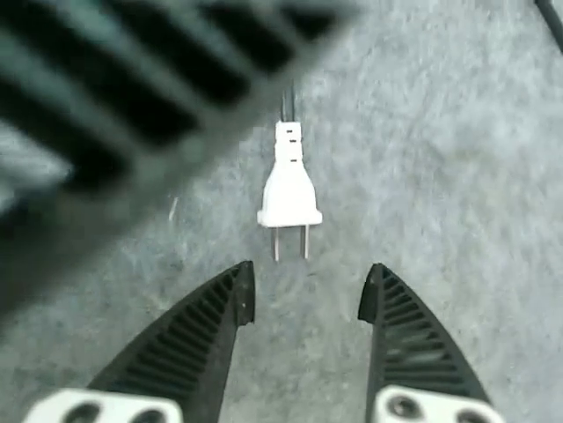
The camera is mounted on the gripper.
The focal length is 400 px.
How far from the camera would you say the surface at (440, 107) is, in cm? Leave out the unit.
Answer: 16.3
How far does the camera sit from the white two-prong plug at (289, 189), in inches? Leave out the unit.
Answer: 5.8
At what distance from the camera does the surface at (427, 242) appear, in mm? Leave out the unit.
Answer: 174
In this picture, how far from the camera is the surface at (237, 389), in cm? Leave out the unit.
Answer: 16.9
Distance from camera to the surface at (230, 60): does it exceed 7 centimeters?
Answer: yes
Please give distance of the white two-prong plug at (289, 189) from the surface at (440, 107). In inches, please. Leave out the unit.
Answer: 2.8
